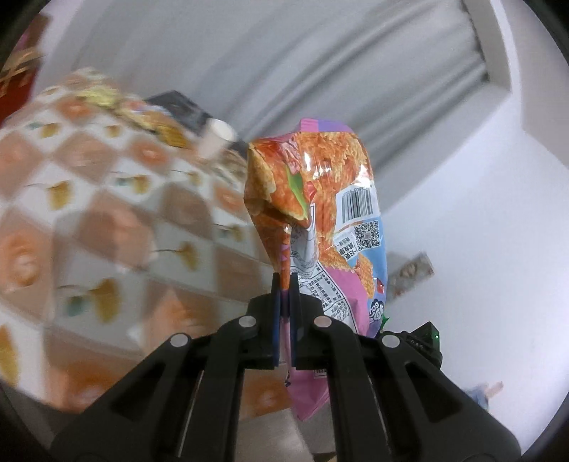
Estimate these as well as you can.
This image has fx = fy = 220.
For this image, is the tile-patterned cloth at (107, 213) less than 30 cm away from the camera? Yes.
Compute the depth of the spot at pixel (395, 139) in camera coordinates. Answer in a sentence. From the lens, the spot at pixel (395, 139) is about 137 cm away.
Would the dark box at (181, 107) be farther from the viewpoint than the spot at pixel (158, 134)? Yes.
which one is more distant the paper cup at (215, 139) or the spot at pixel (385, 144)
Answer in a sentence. Comparing the spot at pixel (385, 144) and the paper cup at (215, 139), the more distant object is the spot at pixel (385, 144).
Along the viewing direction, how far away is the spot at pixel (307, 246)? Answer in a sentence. The spot at pixel (307, 246) has a depth from the camera of 11 cm.
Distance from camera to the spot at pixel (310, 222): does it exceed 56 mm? Yes.
